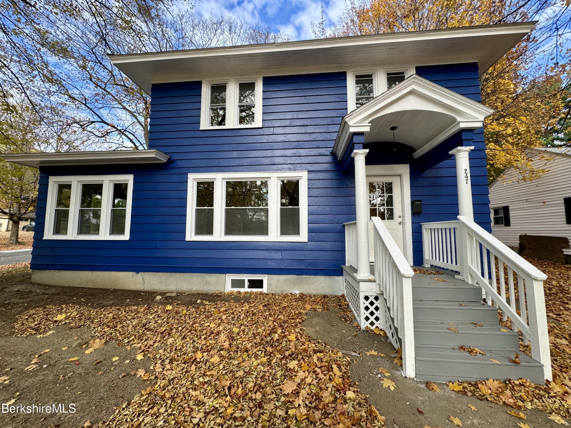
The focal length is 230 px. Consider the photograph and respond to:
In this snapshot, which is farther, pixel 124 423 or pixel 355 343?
pixel 355 343

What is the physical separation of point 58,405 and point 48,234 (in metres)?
5.29

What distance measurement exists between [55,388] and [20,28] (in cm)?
649

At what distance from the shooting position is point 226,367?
8.01 feet

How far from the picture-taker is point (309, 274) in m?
4.88

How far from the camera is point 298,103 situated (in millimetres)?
5305

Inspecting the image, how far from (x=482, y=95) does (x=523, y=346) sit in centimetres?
942

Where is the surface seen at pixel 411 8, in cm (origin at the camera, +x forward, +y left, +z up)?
(841, -468, 763)

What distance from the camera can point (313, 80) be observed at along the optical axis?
5301 mm

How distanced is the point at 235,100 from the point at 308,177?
8.58ft

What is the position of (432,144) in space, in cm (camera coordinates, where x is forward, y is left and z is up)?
(433, -280, 133)

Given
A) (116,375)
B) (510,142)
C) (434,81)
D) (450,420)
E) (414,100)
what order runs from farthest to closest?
(510,142)
(434,81)
(414,100)
(116,375)
(450,420)

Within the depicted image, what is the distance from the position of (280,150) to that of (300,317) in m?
3.51

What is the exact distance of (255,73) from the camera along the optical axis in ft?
17.9

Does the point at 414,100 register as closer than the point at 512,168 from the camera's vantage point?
Yes

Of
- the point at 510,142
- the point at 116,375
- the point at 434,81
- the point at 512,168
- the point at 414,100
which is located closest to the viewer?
the point at 116,375

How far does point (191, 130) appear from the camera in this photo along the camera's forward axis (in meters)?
5.50

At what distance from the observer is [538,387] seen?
211 cm

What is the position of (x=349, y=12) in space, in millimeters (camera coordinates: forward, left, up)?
(11242, -3173, 9972)

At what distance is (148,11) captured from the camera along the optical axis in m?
4.93

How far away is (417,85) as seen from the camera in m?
3.53

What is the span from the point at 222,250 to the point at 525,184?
13949mm

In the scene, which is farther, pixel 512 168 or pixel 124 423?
pixel 512 168
